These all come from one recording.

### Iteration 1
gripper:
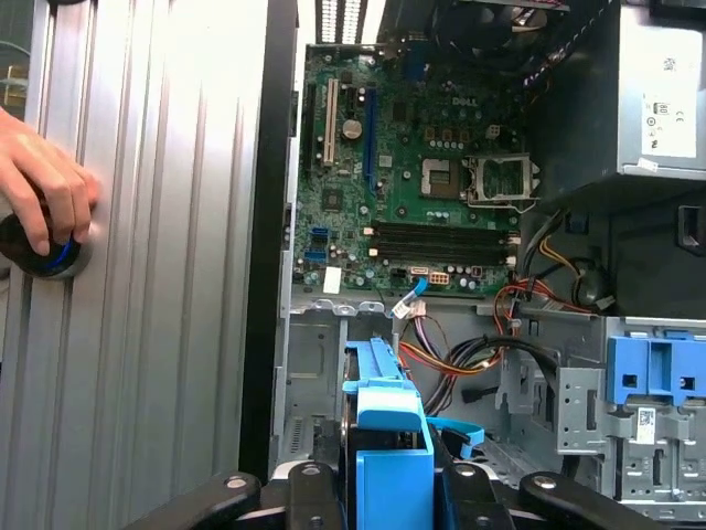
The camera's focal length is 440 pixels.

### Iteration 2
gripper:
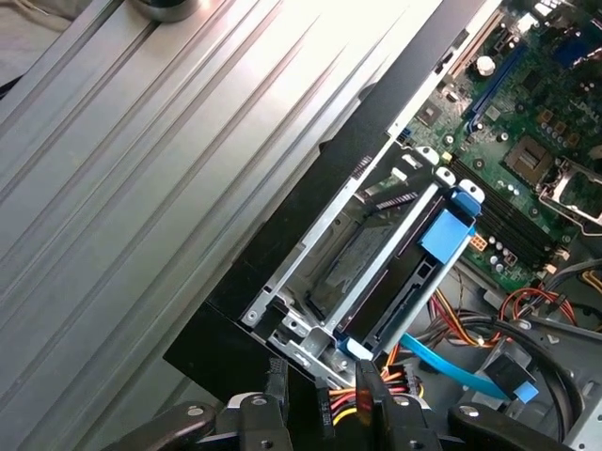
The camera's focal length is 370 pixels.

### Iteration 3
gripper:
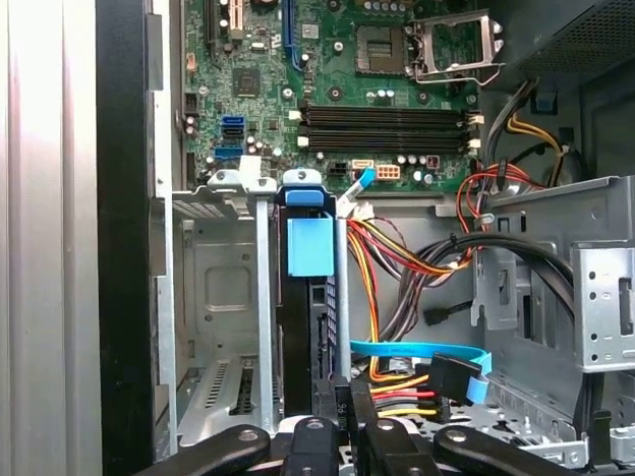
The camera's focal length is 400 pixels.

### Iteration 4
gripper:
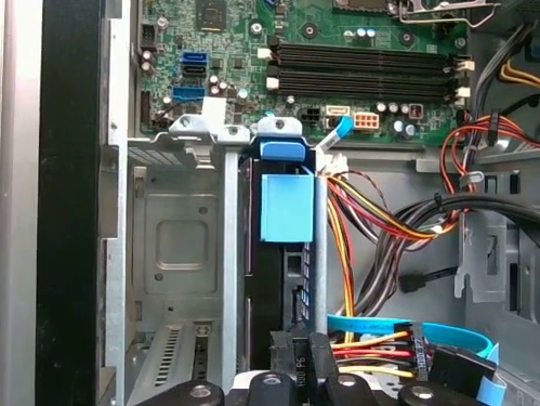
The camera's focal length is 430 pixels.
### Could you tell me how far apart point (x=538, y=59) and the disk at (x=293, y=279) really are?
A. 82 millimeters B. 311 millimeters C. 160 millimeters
B

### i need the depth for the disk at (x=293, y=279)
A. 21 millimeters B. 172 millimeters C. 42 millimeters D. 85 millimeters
B

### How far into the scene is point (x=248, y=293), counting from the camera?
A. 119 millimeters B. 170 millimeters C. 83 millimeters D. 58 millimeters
B

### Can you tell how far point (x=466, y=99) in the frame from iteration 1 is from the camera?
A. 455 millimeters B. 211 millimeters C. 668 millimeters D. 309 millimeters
A

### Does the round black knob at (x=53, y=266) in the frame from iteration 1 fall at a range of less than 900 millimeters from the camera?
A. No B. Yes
B

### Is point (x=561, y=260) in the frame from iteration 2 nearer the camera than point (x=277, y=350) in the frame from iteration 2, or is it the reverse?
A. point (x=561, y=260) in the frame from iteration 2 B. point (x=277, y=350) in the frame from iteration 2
B

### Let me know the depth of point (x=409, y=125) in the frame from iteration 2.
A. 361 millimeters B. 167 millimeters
A

